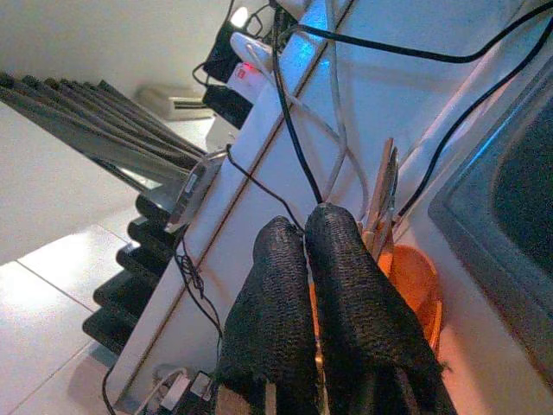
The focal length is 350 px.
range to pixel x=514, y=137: 30.9 cm.
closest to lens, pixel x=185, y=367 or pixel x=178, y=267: Pixel x=178, y=267.
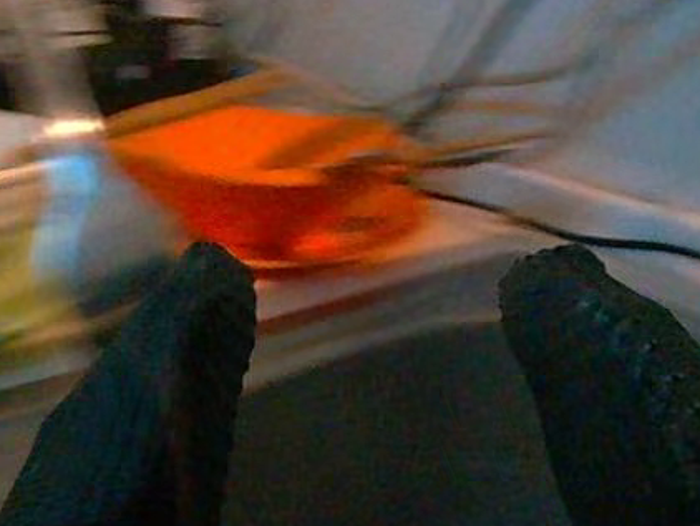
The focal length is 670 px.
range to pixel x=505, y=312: 10.8 cm.
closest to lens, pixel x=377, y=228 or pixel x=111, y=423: Pixel x=111, y=423.
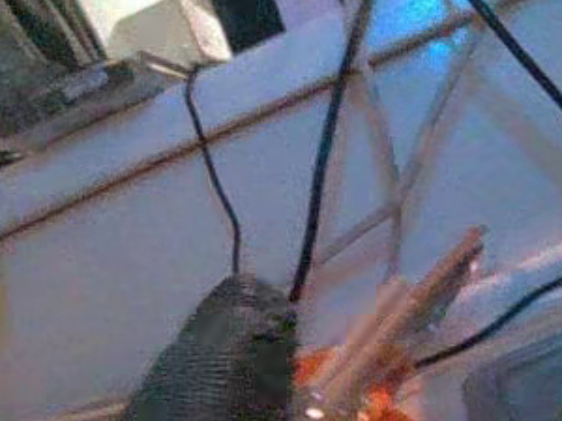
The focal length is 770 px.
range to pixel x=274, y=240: 50.4 cm.
